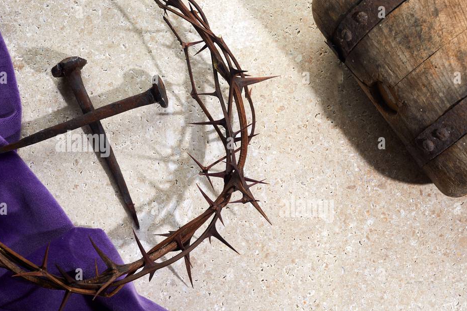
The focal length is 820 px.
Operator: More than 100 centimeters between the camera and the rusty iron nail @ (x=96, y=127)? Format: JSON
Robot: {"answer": false}
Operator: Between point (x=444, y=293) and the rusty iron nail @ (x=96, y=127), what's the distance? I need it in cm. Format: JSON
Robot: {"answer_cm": 27.7}
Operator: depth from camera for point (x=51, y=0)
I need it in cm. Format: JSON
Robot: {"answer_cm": 58.0}
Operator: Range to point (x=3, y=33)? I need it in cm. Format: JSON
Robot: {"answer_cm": 57.7}
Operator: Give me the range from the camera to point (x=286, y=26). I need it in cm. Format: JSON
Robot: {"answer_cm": 60.4}
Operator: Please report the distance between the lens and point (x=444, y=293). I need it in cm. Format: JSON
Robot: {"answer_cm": 61.0}
